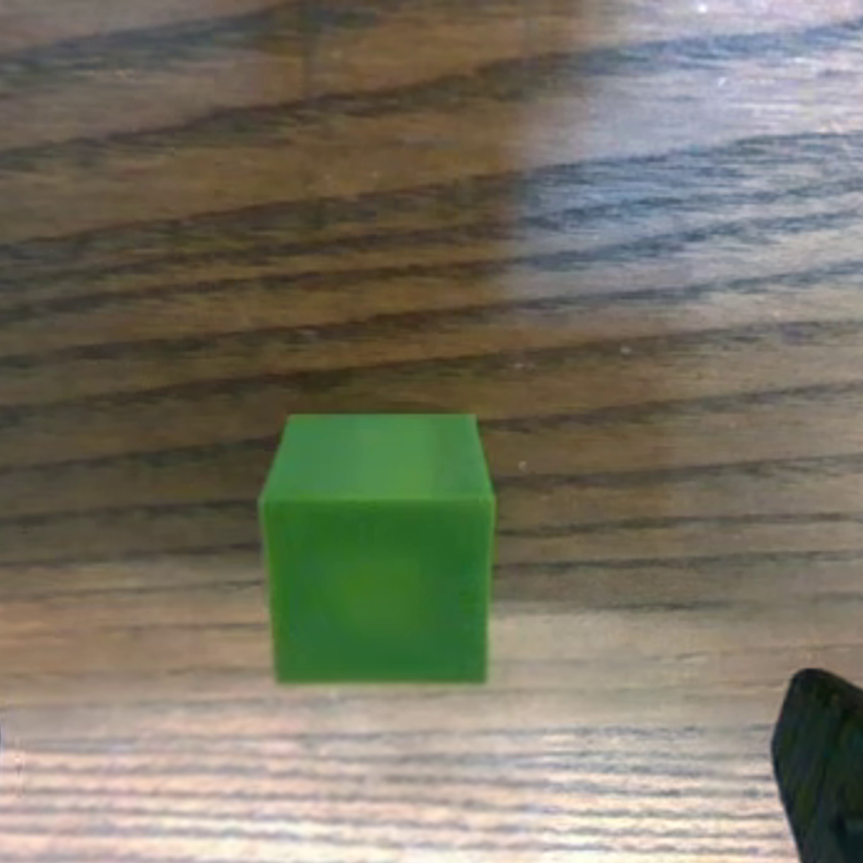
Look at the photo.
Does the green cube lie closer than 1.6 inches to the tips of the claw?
Yes
